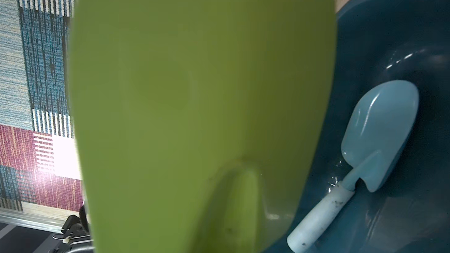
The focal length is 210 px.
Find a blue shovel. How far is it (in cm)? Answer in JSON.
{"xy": [384, 112], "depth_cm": 17.6}
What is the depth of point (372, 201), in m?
0.194
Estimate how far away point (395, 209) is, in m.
0.172
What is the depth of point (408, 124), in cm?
16.2
